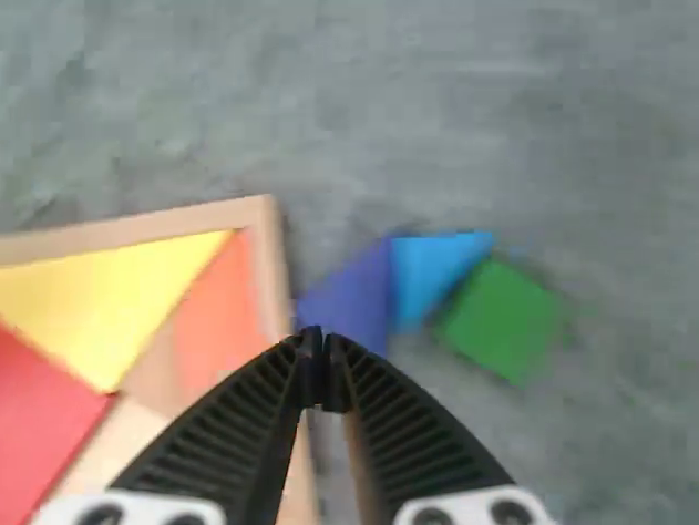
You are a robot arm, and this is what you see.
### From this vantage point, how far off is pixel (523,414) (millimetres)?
188 millimetres

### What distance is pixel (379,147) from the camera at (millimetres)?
185 millimetres

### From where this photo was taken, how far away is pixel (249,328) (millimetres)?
174 millimetres

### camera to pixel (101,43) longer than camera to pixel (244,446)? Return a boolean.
true

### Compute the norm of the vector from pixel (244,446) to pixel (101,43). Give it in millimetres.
163 millimetres

